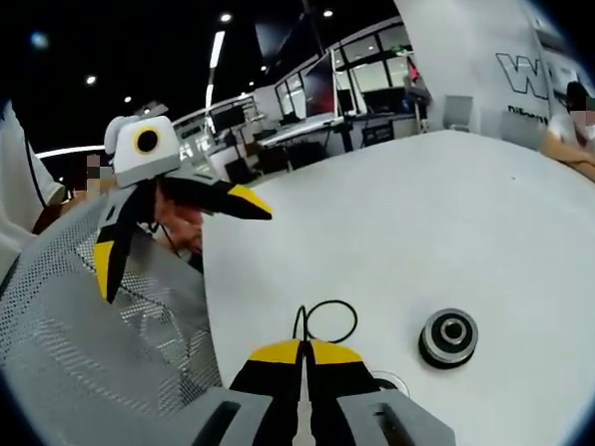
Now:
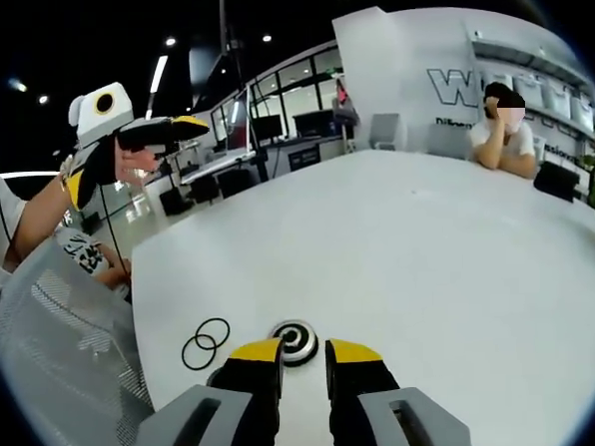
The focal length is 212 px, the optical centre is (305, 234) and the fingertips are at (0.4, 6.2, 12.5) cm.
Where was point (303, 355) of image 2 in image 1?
[465, 355]
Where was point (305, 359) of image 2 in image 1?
[466, 360]
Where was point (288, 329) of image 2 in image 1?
[451, 320]
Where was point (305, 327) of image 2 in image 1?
[468, 320]
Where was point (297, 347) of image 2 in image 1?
[461, 345]
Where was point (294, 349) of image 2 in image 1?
[455, 348]
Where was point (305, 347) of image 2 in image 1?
[470, 346]
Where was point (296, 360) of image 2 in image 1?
[456, 361]
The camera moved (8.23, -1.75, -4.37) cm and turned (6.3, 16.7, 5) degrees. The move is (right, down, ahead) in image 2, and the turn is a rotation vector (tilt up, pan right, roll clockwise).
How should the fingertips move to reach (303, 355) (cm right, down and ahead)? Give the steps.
Match in image 1: (465, 355)
Lens distortion: too large to triangulate
Depth ≈ 14.9 cm
Right of the camera ≈ -0.2 cm
Down from the camera ≈ 9.6 cm
From the fingertips = (right, down, depth) − fingertips = (-0.2, 9.6, 14.9) − (0.4, 6.2, 12.5) = (-0.6, 3.4, 2.4) cm
Would the fingertips close on that exact spot? no
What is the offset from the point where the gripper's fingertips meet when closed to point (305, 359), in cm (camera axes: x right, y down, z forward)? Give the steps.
Match in image 1: (466, 360)
Lens distortion: too large to triangulate
Depth ≈ 15.4 cm
Right of the camera ≈ 0.0 cm
Down from the camera ≈ 10.4 cm
From the fingertips = (right, down, depth) − fingertips = (0.0, 10.4, 15.4) − (0.4, 6.2, 12.5) = (-0.4, 4.2, 2.9) cm
Would the fingertips close on that exact spot? no
